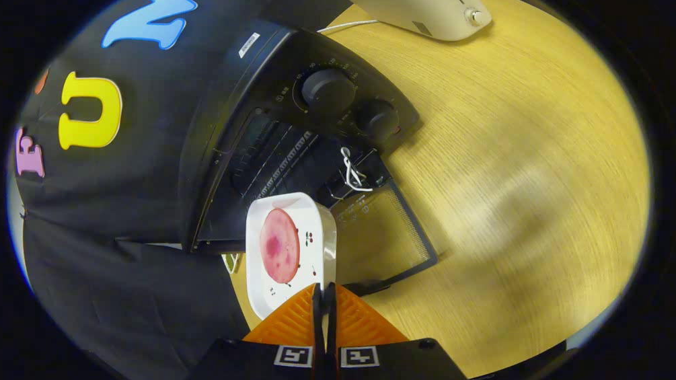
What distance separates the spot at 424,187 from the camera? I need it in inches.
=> The camera is 9 in from the spot at 424,187.
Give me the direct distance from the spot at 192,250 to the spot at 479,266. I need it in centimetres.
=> I'd say 36 cm.
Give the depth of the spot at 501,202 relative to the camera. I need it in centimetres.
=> The camera is 17 cm from the spot at 501,202.
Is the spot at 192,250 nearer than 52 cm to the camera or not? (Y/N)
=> Y.
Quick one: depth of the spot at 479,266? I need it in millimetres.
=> 167 mm or so.
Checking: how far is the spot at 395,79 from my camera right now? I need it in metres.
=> About 0.27 m.
